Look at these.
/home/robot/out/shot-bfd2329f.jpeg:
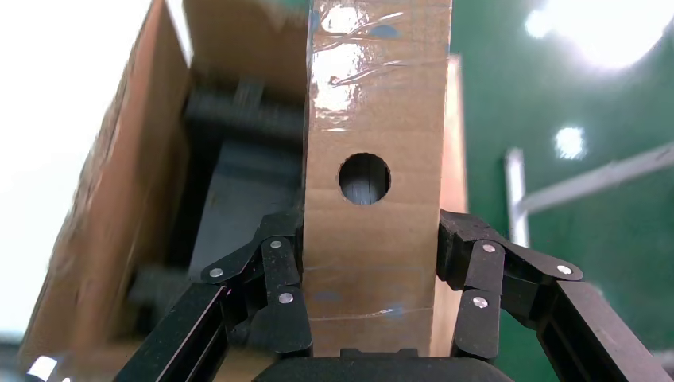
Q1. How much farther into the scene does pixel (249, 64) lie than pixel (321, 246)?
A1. 37.7 centimeters.

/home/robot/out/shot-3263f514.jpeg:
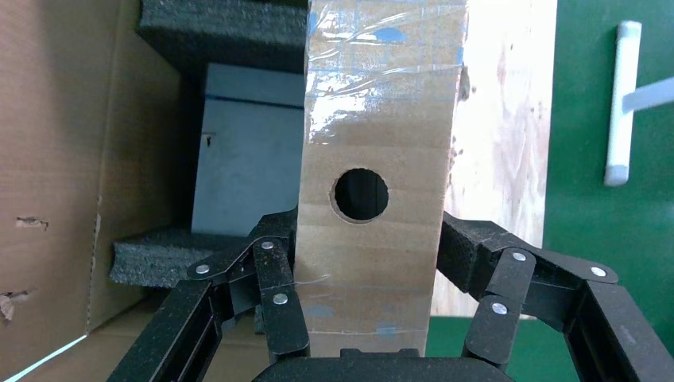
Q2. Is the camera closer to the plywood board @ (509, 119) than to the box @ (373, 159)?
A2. No.

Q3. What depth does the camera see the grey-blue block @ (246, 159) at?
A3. 46.9 centimeters.

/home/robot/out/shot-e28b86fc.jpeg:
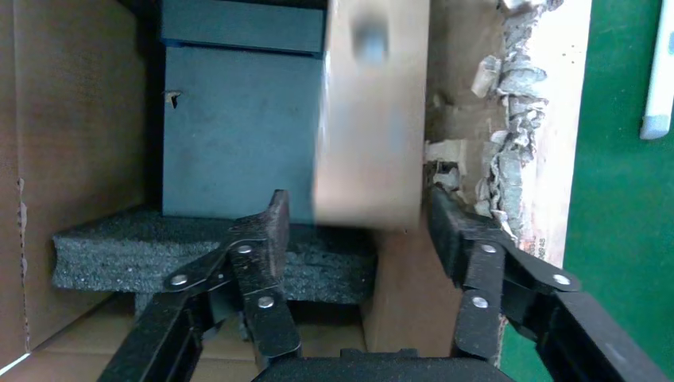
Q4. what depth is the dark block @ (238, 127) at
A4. 37.4 centimeters.

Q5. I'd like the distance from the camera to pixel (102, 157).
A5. 34.7 centimeters.

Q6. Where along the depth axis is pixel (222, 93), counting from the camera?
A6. 36.9 centimeters.

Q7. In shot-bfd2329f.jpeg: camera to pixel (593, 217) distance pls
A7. 145.5 centimeters.

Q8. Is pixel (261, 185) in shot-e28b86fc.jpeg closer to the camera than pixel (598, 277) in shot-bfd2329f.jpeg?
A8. Yes.

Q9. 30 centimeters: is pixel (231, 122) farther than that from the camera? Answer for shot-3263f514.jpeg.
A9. Yes.

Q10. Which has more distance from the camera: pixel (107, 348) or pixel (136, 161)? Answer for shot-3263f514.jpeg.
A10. Pixel (136, 161).

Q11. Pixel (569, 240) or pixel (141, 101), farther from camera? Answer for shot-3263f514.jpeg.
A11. Pixel (569, 240).

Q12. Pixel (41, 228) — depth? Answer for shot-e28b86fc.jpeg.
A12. 28.2 centimeters.

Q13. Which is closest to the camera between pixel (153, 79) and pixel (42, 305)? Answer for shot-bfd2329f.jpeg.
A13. Pixel (42, 305).

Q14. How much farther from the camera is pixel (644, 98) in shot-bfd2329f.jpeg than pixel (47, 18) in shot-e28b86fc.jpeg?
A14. 138.6 centimeters.

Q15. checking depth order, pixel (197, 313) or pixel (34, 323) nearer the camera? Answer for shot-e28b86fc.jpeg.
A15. Pixel (197, 313).

